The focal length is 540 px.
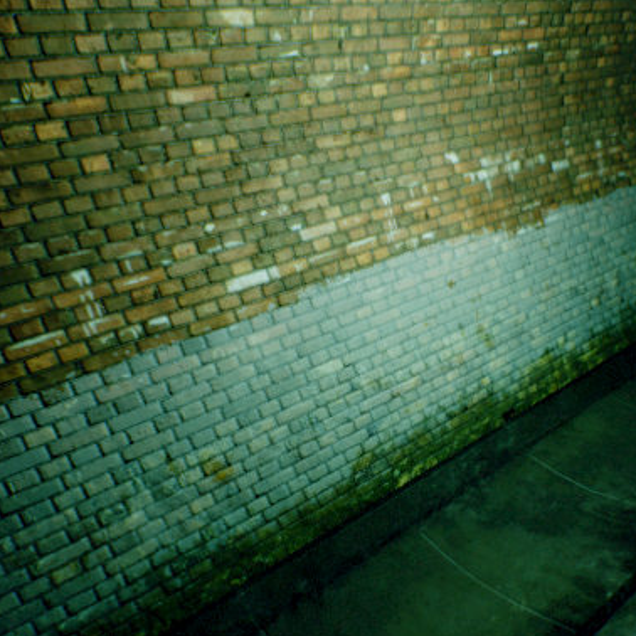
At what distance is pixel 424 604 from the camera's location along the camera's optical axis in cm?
315

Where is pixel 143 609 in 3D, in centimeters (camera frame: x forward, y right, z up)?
(309, -100, -171)

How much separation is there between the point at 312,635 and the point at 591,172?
16.3 feet

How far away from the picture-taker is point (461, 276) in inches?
176

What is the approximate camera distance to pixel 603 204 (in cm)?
545

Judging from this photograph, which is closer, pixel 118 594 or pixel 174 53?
pixel 118 594

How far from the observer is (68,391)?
3093 mm

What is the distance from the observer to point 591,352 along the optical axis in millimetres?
5132

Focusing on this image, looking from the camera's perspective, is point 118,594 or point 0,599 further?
point 118,594

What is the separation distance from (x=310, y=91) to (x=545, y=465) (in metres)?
3.31

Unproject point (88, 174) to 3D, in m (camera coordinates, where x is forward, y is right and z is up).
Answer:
(3.20, -1.23, 0.76)

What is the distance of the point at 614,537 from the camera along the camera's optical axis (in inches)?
127

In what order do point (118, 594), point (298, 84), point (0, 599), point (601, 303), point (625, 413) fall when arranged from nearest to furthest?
1. point (0, 599)
2. point (118, 594)
3. point (298, 84)
4. point (625, 413)
5. point (601, 303)

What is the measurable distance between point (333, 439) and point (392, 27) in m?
2.92

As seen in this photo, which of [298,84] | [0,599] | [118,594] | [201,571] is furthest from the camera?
[298,84]

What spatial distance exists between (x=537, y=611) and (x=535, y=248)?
127 inches

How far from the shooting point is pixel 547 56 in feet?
16.1

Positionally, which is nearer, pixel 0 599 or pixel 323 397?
pixel 0 599

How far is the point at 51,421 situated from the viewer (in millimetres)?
3037

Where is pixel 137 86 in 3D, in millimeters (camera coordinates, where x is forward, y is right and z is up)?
(3237, -966, 1241)

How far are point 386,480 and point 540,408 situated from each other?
1.68 meters

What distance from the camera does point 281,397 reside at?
364 centimetres

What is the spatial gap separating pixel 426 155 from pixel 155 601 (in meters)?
3.69
